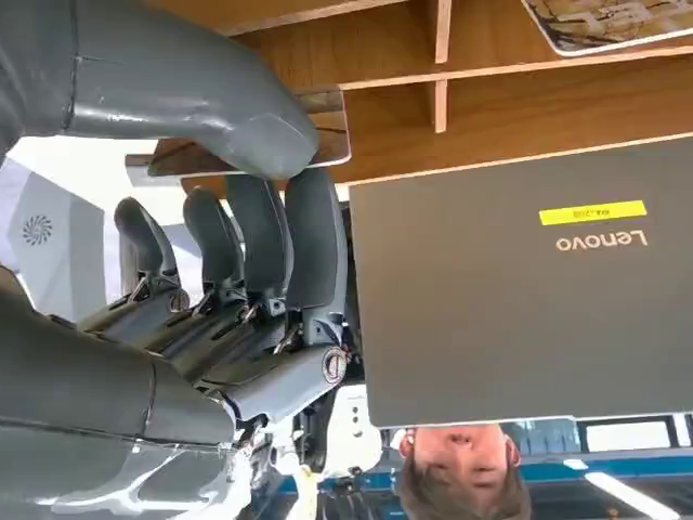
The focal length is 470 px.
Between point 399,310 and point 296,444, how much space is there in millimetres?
1796

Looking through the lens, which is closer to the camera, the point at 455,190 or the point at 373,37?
the point at 373,37

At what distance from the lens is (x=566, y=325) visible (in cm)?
32.6

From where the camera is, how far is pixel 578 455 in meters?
5.161

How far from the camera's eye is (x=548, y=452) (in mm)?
5172

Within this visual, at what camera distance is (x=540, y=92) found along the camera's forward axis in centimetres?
16.7

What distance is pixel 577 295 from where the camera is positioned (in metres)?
0.333

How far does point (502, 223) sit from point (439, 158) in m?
0.211

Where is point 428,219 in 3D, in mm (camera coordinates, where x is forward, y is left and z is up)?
(367, -62, 31)

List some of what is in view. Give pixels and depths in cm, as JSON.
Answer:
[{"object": "card", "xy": [332, 147], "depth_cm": 13.7}]

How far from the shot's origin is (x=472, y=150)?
6.54 inches

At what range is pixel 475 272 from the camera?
34.7 cm

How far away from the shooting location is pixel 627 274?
0.336m

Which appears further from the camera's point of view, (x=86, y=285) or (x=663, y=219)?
(x=86, y=285)

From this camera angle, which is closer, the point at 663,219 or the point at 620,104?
the point at 620,104

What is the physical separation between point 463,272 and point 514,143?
0.192 meters

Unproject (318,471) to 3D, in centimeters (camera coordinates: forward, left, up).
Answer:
(193.6, 11.8, -88.3)
